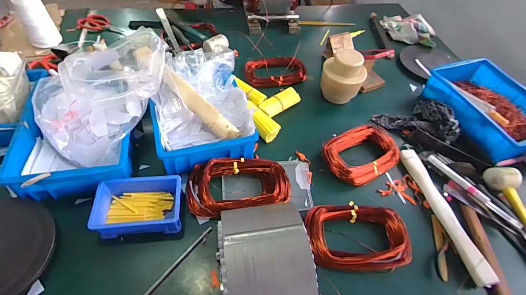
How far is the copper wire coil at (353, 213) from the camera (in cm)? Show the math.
Edges: (308, 237), (410, 237)
True size ≈ 19.2 cm
Size in the image = 410 - 308 = 102 px
Focal length ≈ 290 px
Depth = focal length × true size / size in the image = 290 × 19.2 / 102 = 54.6 cm
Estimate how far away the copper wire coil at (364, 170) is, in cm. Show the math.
Edges: (331, 171), (391, 136)
True size ≈ 16.2 cm
Size in the image = √((391 - 331)² + (171 - 136)²) = 69 px
Depth = focal length × true size / size in the image = 290 × 16.2 / 69 = 68.1 cm
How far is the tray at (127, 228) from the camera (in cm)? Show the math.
Edges: (90, 212), (180, 204)
True size ≈ 16.9 cm
Size in the image = √((180 - 90)² + (212 - 204)²) = 90 px
Depth = focal length × true size / size in the image = 290 × 16.9 / 90 = 54.5 cm
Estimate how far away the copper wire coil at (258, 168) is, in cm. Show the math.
Edges: (186, 195), (285, 172)
True size ≈ 20.8 cm
Size in the image = √((285 - 186)² + (195 - 172)²) = 102 px
Depth = focal length × true size / size in the image = 290 × 20.8 / 102 = 59.1 cm
